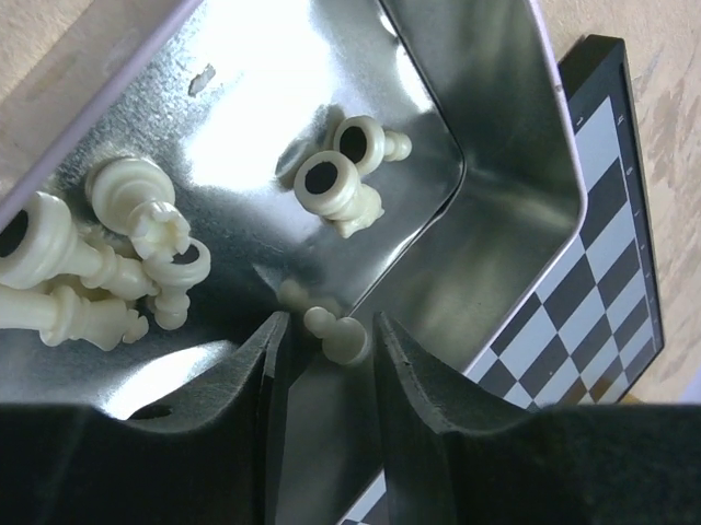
Q1. From the camera, how far is pixel (144, 131) (millimeters)?
A1. ~106 millimeters

Q2. Depth to pixel (249, 455), please. (Unit: millimeters)
A2. ~73 millimeters

Q3. From this vantage point, how far off is pixel (428, 499) (millimeters)?
A3. ~59 millimeters

Q4. What is the depth value of pixel (249, 381) (millimeters)?
A4. ~87 millimeters

Q5. From where the camera stands, is pixel (261, 473) or pixel (489, 254) closer?
A5. pixel (261, 473)

Q6. what is distance between pixel (428, 499) and pixel (261, 473)
(Unit: millimeters)
A6. ~35 millimeters

Q7. Tell me the distance from the camera to pixel (346, 350). (Unit: millimeters)
A7. ~153 millimeters

